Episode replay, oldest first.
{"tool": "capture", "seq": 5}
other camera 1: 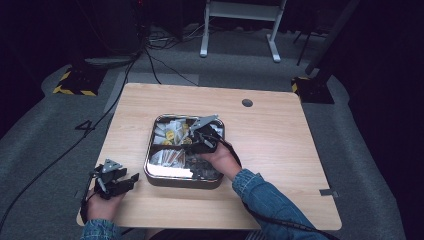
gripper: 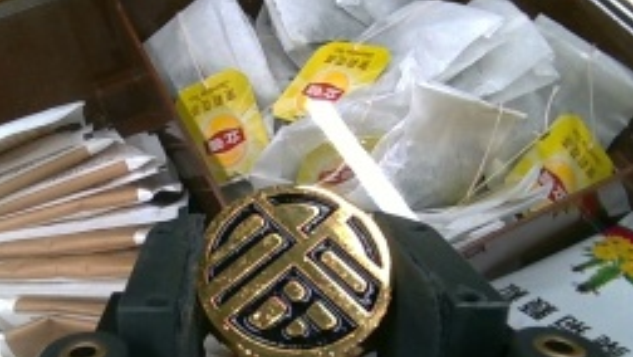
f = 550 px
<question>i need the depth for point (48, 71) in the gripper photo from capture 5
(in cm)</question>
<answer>17.4 cm</answer>
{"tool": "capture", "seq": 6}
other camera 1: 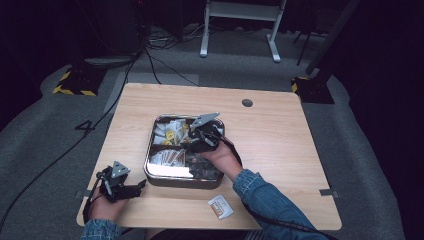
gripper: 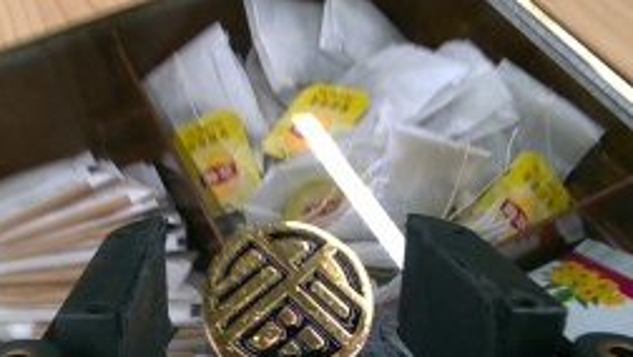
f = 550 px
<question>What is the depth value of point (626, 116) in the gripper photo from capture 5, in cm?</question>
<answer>17.0 cm</answer>
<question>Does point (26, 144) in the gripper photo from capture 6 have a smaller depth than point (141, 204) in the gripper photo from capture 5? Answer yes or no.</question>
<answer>no</answer>
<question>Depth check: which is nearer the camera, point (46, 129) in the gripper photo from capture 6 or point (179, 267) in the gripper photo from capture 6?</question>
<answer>point (179, 267) in the gripper photo from capture 6</answer>
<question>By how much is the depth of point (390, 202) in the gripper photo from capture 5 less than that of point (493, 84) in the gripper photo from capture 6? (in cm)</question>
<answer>4.0 cm</answer>
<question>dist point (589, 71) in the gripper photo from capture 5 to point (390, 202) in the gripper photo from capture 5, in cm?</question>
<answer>7.2 cm</answer>
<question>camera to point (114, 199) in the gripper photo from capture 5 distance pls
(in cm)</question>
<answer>14.3 cm</answer>
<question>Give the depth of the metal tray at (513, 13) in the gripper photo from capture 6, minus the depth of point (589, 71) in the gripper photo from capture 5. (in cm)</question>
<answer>2.9 cm</answer>
